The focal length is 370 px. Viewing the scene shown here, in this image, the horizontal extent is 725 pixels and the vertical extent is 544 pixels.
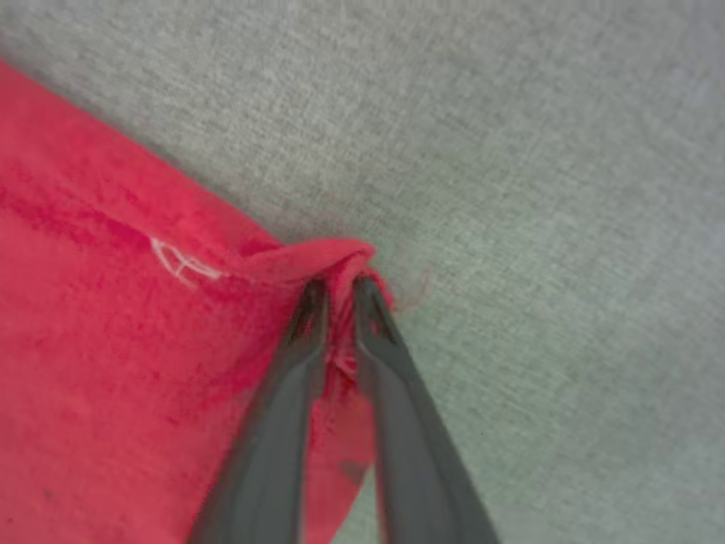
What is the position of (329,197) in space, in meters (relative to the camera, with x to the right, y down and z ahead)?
(-0.008, -0.018, 0.085)

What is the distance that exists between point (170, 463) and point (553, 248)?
0.117m

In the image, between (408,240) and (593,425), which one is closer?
(408,240)

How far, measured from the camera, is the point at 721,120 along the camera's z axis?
0.094 meters

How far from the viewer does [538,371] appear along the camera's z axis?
10.4cm

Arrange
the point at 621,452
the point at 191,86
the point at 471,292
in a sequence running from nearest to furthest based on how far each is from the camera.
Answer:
1. the point at 191,86
2. the point at 471,292
3. the point at 621,452

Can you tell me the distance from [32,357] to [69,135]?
0.056m

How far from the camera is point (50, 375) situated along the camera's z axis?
0.283ft

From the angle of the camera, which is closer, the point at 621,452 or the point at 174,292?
the point at 174,292

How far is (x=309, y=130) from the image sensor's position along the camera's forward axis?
81 mm

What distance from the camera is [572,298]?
10.0cm

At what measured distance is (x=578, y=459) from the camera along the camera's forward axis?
0.114 metres

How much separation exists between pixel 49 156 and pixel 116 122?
1.6 cm

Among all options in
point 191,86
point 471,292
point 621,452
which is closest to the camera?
point 191,86

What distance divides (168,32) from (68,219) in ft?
0.154

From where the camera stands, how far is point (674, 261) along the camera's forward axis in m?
0.101

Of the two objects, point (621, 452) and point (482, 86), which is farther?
point (621, 452)

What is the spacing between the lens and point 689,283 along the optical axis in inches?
4.08

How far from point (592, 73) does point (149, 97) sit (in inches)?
3.95

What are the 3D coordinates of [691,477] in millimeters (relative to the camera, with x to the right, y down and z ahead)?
(108, 67, 123)

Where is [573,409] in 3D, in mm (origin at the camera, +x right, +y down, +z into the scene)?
(60, 39, 109)

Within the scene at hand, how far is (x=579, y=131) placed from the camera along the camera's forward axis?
0.090 m

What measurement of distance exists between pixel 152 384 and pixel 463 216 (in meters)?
0.089
